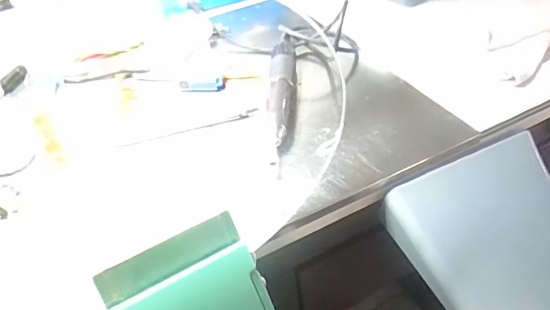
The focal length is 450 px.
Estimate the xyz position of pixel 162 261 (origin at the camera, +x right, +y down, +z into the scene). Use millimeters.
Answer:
(-56, 53, 226)

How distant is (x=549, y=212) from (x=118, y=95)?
413mm

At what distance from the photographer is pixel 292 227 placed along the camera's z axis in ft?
1.109

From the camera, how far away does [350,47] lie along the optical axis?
0.516 meters

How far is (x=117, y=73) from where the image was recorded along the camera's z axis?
502 millimetres

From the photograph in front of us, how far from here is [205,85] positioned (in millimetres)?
463

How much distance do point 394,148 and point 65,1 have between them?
0.443 metres

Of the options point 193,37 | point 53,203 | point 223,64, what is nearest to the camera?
point 53,203

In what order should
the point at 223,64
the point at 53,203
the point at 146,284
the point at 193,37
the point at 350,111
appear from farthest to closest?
the point at 193,37 → the point at 223,64 → the point at 350,111 → the point at 53,203 → the point at 146,284

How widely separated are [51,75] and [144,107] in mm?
144

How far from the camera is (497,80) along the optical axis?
0.435 metres

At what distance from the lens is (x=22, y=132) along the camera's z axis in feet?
1.387

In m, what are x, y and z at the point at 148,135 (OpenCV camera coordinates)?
(-0.115, -0.018, 0.410)

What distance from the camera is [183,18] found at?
1.936ft

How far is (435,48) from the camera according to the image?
1.668 ft

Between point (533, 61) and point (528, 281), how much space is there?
0.230m

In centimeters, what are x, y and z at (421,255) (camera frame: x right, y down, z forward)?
(11.1, 7.6, 33.8)

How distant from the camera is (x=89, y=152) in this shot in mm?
395

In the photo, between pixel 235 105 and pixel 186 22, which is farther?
pixel 186 22

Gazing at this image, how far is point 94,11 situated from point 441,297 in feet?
1.695

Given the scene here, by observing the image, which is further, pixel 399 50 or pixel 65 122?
pixel 399 50

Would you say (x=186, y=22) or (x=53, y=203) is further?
(x=186, y=22)

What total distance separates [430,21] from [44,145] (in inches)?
18.72
